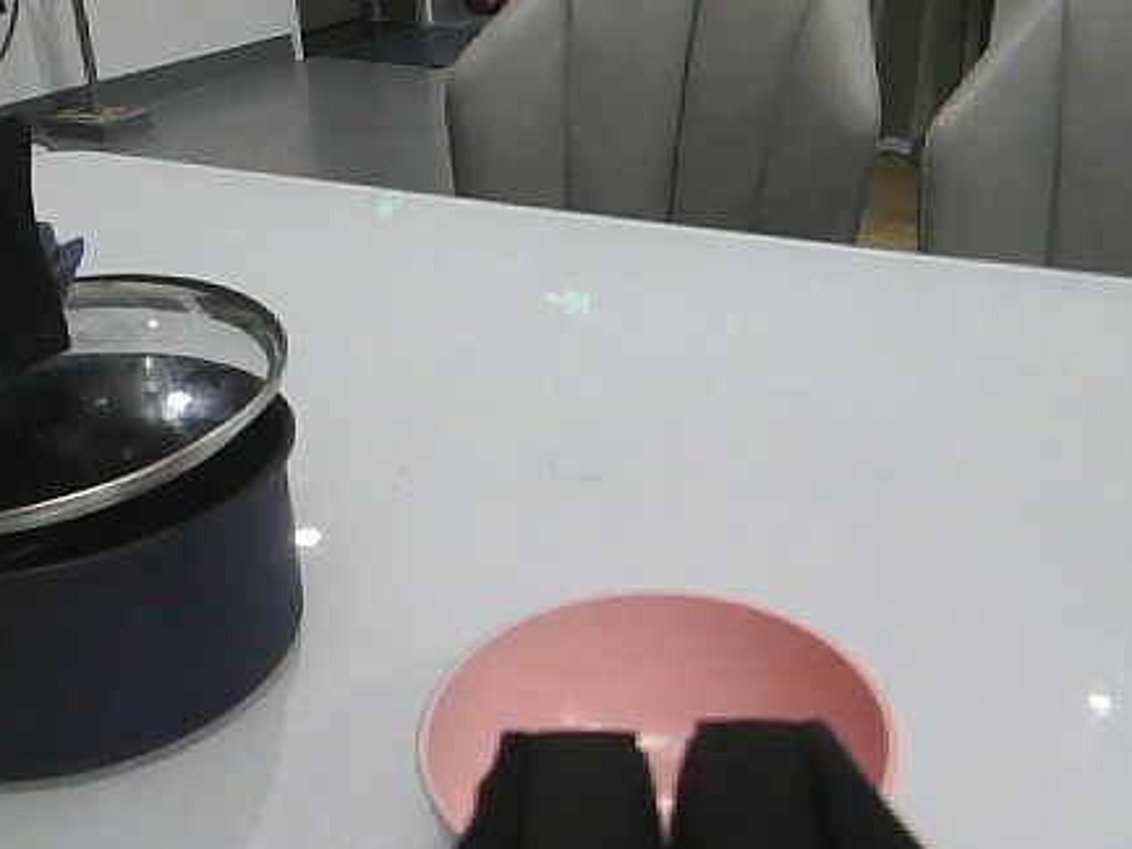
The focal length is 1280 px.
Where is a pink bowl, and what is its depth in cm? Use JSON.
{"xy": [652, 664], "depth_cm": 42.9}
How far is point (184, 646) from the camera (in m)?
0.43
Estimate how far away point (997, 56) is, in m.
1.24
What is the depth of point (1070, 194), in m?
1.28
